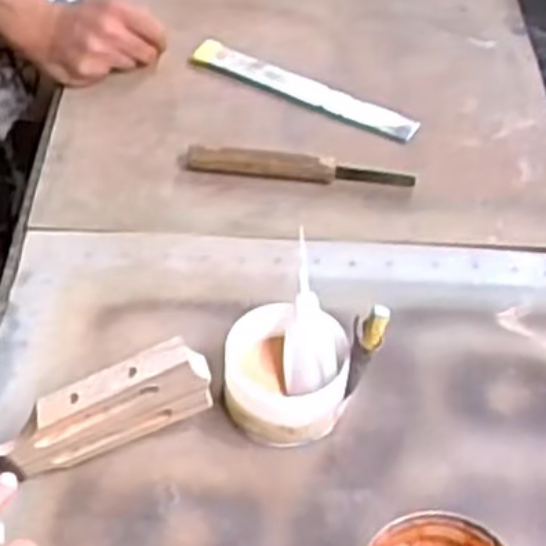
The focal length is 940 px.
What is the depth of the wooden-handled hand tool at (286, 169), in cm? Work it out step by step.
Edges: (183, 156), (416, 178)
Physical span parallel to the image plane ≈ 20.2 cm
Span in pixels = √((416 − 183)² + (178 − 156)²) = 234 px
Depth = focal length × physical span / span in pixels = 940 × 20.2 / 234 = 81.1 cm
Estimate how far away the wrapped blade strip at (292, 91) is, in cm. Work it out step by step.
Edges: (196, 47), (415, 133)
Physical span parallel to the image plane ≈ 22.6 cm
Span in pixels = √((415 − 196)² + (133 − 47)²) = 235 px
Depth = focal length × physical span / span in pixels = 940 × 22.6 / 235 = 90.4 cm
